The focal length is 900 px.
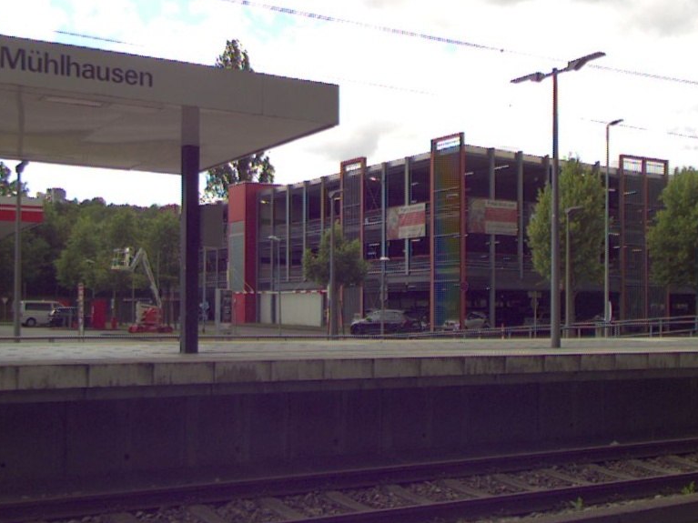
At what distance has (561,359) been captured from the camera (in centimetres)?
1072

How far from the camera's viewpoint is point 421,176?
6793cm

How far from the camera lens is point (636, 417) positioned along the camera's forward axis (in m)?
12.5

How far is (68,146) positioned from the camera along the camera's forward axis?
1107 centimetres

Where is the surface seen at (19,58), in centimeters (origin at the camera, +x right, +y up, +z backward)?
(-292, 172, -776)

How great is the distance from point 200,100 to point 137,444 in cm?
325

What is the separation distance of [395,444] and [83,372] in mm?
3941

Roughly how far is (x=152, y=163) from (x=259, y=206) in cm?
6350

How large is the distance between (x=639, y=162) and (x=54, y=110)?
59.9 metres

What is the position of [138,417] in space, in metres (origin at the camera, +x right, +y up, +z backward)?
(-2.05, -1.46, -8.52)

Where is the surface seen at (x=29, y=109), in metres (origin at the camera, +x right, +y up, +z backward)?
(-3.26, 1.49, -8.94)

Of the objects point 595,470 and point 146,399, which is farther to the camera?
point 595,470

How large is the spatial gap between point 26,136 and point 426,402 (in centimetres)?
556

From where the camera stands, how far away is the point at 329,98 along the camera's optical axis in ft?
31.0

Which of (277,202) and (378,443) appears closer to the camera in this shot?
(378,443)

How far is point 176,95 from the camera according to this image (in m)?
8.48

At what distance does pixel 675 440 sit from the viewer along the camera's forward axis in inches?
423

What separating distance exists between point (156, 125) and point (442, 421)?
183 inches

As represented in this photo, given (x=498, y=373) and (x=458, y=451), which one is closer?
(x=458, y=451)

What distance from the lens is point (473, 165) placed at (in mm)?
62657

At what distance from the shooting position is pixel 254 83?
897cm

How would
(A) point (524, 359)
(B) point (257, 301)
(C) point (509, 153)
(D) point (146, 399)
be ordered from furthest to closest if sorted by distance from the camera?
(B) point (257, 301) > (C) point (509, 153) > (A) point (524, 359) > (D) point (146, 399)

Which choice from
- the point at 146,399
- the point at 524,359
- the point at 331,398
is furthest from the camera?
the point at 524,359
